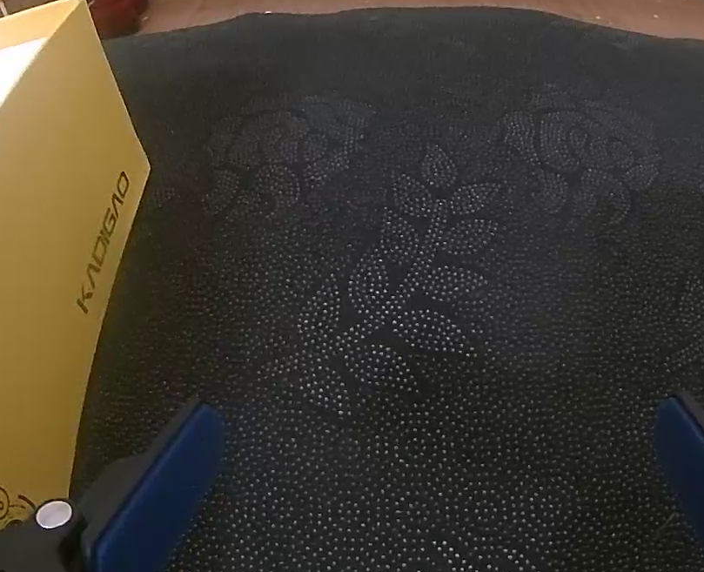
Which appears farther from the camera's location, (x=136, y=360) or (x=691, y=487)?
(x=136, y=360)

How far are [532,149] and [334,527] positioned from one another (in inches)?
8.02

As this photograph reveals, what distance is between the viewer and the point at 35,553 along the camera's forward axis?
62 millimetres

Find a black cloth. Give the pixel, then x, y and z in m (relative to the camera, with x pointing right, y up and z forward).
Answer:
[475,251], at (0.054, 0.015, 0.229)

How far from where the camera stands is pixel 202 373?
210 millimetres

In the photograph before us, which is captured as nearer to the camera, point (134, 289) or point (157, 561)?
point (157, 561)

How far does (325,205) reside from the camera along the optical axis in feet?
0.827

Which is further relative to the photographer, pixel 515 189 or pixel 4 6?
pixel 4 6

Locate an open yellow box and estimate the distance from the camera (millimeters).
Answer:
(23,277), 164 millimeters

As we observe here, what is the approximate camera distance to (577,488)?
17.0 cm

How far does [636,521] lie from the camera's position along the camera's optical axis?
159 millimetres

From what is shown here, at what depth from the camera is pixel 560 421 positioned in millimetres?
184

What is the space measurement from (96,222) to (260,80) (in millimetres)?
149

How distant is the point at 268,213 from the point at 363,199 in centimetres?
4.6

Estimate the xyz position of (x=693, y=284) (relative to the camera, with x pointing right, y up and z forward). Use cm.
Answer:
(15.4, -0.1, 20.8)

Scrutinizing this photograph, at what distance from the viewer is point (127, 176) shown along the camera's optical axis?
0.246 m

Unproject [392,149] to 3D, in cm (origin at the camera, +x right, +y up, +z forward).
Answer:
(2.0, 7.0, 26.9)

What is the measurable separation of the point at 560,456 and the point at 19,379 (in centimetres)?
19.4

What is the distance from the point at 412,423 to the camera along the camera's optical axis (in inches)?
7.54
